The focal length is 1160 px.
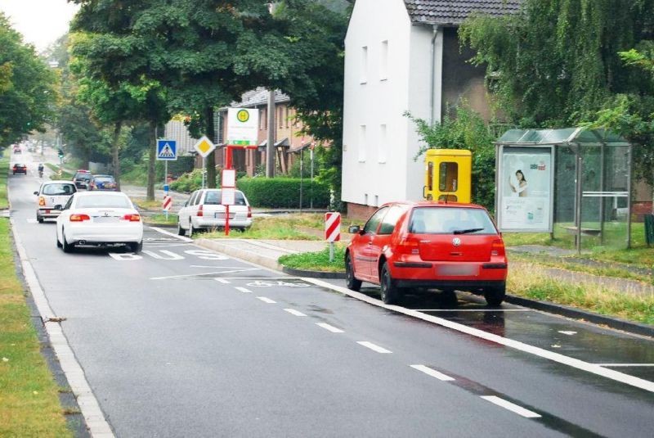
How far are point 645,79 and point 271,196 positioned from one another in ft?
111

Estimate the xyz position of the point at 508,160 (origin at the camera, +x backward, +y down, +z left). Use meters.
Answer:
(-26.16, -1.31, -4.09)

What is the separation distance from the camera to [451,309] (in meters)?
16.5

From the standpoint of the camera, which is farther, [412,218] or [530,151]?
[530,151]

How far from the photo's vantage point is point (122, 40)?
42344 millimetres

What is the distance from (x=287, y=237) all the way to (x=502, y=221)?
8271 mm

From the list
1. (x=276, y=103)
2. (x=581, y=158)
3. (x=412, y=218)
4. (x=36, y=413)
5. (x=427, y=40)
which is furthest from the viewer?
(x=276, y=103)

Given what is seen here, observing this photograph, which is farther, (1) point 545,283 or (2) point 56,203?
(2) point 56,203

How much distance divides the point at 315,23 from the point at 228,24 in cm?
461

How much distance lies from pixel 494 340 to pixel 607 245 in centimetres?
1319

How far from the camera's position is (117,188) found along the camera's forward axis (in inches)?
3007

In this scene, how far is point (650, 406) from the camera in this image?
29.1 ft

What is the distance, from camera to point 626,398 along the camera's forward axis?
927cm

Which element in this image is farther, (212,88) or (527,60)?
(212,88)

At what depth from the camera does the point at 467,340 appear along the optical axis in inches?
512

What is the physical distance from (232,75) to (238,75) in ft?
1.48

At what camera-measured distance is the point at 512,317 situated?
15.6 m

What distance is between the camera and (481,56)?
102ft

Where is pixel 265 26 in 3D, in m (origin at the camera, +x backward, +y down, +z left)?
(-45.81, -7.60, 2.44)

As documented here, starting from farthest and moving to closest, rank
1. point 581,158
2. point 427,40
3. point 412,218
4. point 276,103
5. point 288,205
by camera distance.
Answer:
point 276,103 > point 288,205 > point 427,40 > point 581,158 > point 412,218

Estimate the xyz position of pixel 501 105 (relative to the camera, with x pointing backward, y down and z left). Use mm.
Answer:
(-31531, -3093, -4751)

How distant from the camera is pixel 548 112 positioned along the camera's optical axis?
2969 cm

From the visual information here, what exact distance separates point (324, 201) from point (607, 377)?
4900 centimetres
